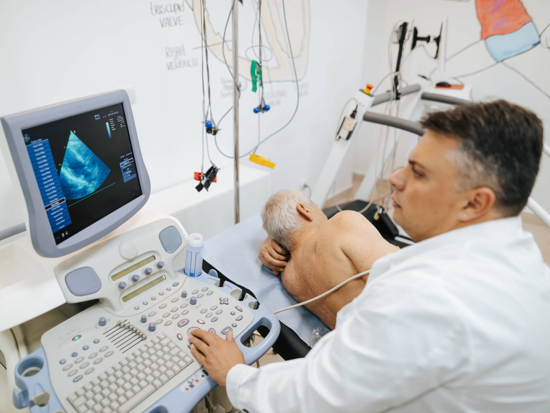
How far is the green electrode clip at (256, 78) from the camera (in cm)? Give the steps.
Edges: (254, 60), (255, 91)
Actual span ≈ 15.7 cm
Span in the image = √((255 − 254)² + (91 − 60)²) = 31 px
Focal length ≈ 370 px
Distance from the camera = focal length × actual span / span in the image = 370 × 15.7 / 31 = 187.4 cm
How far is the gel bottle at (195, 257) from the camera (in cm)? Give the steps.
Edges: (196, 233), (192, 276)
Actual span ≈ 13.8 cm
Span in the image = √((196 − 192)² + (276 − 233)²) = 43 px
Distance from the camera = focal length × actual span / span in the image = 370 × 13.8 / 43 = 118.7 cm
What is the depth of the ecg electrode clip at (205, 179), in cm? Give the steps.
Edges: (213, 164), (198, 192)
Actual span ≈ 12.7 cm
Span in the image = √((213 − 198)² + (192 − 164)²) = 32 px
Distance from the camera = focal length × actual span / span in the image = 370 × 12.7 / 32 = 146.8 cm
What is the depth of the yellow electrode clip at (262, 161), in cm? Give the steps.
Edges: (249, 156), (275, 165)
Actual span ≈ 11.6 cm
Span in the image = √((275 − 249)² + (165 − 156)²) = 28 px
Distance from the camera = focal length × actual span / span in the image = 370 × 11.6 / 28 = 153.3 cm
